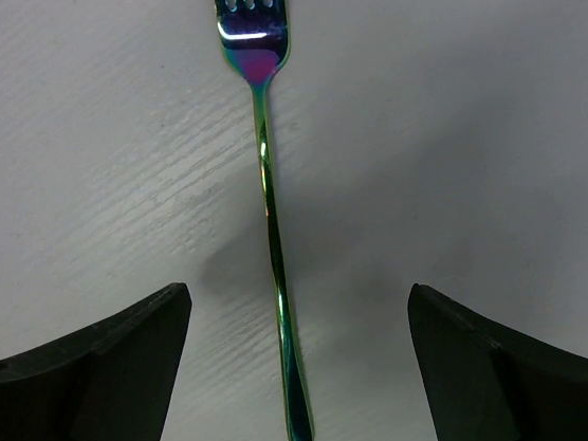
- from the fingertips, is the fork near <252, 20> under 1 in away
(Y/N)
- N.
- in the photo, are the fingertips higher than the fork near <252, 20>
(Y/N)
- N.
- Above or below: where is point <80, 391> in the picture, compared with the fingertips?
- Below.
